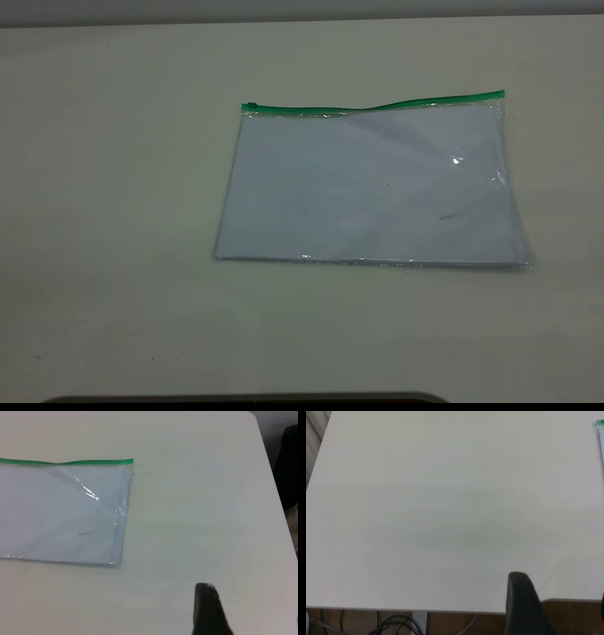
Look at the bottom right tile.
Estimate the camera's range to point (470, 563). Answer in m. -> About 0.489 m.
Estimate depth: point (510, 523). Answer in m. -> About 0.517 m.
What's the distance from my viewpoint to point (353, 539)? Answer in m. -> About 0.517 m.
Depth estimate for point (430, 534), please. Answer in m. -> About 0.515 m.
Depth estimate for point (427, 433), please. Answer in m. -> About 0.614 m.
What's the distance to point (549, 473) from the camera position? Answer in m. -> About 0.558 m.
Please estimate how far point (448, 455) lies from point (470, 563). Answer in m. -> About 0.236 m.
is point (448, 455) closer than 0.4 m to the camera
Return a boolean. -> False
